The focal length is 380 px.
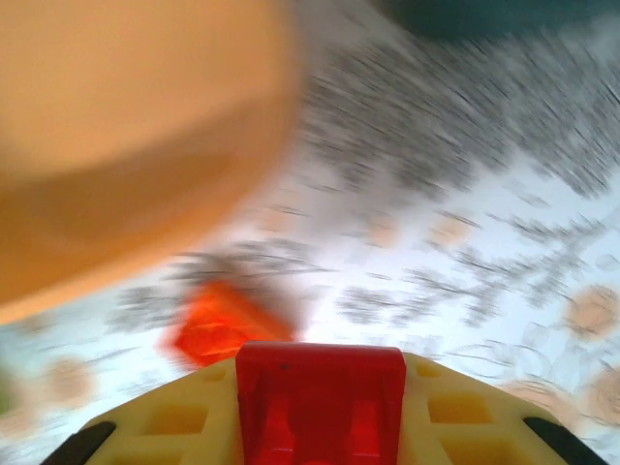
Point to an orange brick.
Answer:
[221,323]

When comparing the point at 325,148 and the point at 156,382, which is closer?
the point at 325,148

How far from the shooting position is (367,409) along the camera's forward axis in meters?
0.068

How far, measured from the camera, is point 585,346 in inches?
6.12

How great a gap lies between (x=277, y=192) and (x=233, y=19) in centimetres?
7.4

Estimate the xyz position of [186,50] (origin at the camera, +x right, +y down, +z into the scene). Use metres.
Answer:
(-0.054, -0.078, 0.161)

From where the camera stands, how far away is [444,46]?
0.492 feet

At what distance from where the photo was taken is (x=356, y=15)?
15.3 centimetres

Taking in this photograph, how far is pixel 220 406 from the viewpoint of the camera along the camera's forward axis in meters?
0.068

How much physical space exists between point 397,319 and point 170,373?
113 mm

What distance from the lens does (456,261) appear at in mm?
159

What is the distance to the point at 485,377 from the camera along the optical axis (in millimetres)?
163

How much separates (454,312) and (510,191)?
0.181 feet

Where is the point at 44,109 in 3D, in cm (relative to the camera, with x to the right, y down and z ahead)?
(-12.5, -5.7, 17.4)

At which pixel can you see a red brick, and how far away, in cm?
(321, 402), 6.7 cm

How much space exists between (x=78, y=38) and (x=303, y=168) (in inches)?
4.61

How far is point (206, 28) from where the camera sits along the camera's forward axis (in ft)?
0.520

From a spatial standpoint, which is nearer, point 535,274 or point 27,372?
point 535,274
